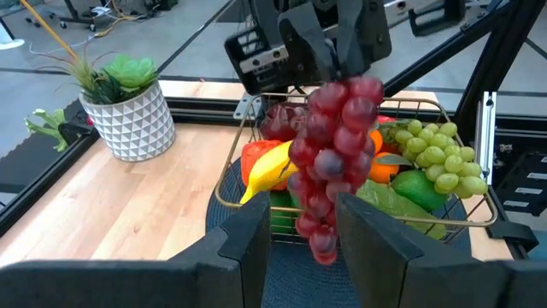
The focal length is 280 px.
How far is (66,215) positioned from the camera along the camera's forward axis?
1.435 feet

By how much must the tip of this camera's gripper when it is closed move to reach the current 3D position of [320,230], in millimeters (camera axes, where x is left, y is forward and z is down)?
(-21, 80, 31)

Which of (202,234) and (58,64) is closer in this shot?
(202,234)

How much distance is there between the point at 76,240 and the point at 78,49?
146.84 inches

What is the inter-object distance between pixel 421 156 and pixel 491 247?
0.591 ft

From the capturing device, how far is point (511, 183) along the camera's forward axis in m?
0.554

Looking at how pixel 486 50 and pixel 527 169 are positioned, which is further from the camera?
pixel 527 169

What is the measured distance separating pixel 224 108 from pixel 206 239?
576 millimetres

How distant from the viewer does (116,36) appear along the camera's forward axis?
3524 mm

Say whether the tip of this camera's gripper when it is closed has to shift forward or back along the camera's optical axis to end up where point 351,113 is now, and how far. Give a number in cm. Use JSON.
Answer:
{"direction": "forward", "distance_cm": 4.3}

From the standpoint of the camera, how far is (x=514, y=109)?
2.127 m

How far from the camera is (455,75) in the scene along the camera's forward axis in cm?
251.4

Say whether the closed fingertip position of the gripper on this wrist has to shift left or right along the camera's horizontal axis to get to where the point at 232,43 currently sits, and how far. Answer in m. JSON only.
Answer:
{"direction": "left", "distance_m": 0.047}

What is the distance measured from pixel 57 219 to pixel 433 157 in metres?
0.542

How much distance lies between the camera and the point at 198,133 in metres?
0.579

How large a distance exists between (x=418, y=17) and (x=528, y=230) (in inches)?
13.94

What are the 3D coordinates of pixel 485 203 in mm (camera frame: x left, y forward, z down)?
(-320, 419, 71)

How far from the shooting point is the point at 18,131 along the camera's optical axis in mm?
2081

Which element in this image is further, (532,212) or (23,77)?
(23,77)

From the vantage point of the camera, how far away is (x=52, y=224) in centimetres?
42.5

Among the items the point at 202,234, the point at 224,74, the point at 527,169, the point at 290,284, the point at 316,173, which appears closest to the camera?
the point at 316,173

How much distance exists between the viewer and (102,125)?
464mm

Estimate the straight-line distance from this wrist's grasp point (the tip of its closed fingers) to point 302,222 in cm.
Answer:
9.2

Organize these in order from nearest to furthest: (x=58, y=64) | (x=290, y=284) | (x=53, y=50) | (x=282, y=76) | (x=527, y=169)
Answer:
1. (x=282, y=76)
2. (x=290, y=284)
3. (x=527, y=169)
4. (x=58, y=64)
5. (x=53, y=50)

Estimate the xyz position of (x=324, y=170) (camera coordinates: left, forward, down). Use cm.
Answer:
(-3.0, 16.9, 0.9)

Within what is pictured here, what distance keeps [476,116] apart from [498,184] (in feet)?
0.636

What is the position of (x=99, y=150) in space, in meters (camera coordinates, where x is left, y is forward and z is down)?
(0.353, 0.552, -0.013)
